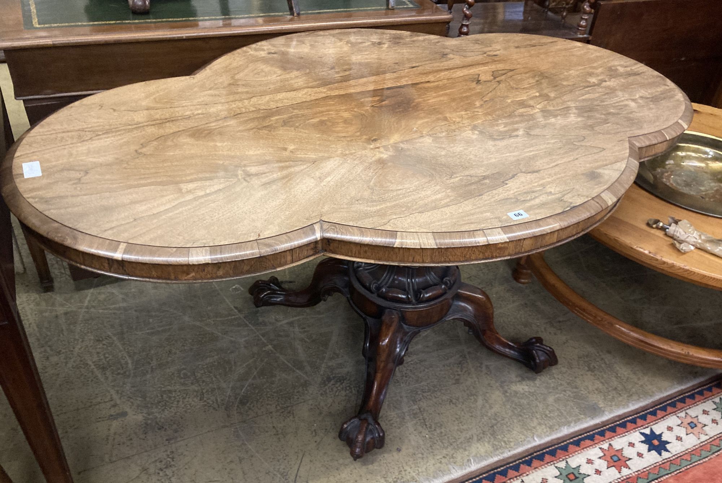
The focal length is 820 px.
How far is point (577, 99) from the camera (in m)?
1.69
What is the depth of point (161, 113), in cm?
154.8
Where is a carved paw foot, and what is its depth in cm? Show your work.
Location: (361, 434)
Endpoints: (338, 434), (383, 434)
Size in pixels = 383 - 338 = 45 px
Real size ≈ 9.5 cm
Depth = focal length · real size / size in pixels = 820 · 9.5 / 45 = 173.1 cm
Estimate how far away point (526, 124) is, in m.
1.59
